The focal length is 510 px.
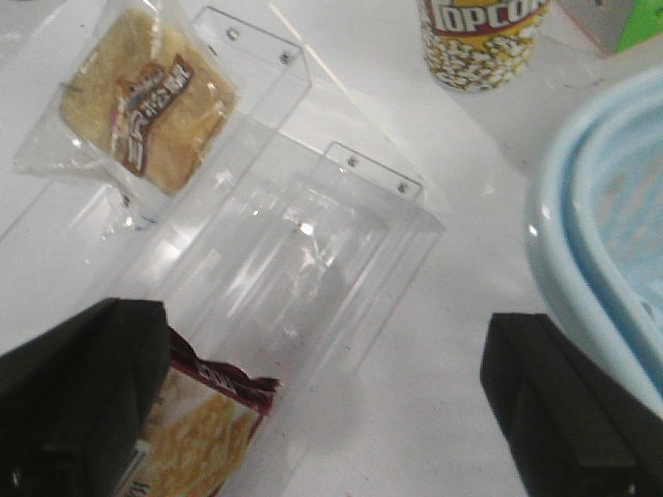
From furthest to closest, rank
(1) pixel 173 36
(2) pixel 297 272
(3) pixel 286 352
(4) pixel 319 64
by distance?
(4) pixel 319 64
(2) pixel 297 272
(3) pixel 286 352
(1) pixel 173 36

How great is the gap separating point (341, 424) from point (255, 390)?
63 millimetres

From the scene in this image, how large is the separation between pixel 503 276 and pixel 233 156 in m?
0.239

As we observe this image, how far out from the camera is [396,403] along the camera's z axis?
0.331 metres

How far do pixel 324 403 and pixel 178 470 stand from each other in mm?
101

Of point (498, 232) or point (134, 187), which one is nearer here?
point (134, 187)

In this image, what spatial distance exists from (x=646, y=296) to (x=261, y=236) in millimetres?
268

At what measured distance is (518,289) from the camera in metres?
0.348

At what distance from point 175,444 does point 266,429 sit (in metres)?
0.081

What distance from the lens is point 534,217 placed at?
179mm

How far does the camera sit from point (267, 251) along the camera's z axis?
0.391 meters

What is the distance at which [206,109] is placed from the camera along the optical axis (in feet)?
0.934

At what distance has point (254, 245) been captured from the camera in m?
0.395

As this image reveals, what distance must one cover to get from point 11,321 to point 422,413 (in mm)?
319

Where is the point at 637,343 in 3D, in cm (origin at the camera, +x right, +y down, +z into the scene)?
(9.0, 3.5, 15.1)

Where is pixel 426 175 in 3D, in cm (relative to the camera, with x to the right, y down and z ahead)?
(7.3, -3.9, 39.6)

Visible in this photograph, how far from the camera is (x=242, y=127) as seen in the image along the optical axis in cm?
44.8

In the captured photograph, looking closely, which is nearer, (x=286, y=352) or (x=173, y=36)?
(x=173, y=36)

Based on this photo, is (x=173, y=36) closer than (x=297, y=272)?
Yes

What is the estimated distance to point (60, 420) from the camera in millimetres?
72

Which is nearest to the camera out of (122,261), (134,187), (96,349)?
(96,349)

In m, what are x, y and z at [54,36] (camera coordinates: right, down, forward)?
(-0.287, -0.195, 0.530)

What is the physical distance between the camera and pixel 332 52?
0.466 m
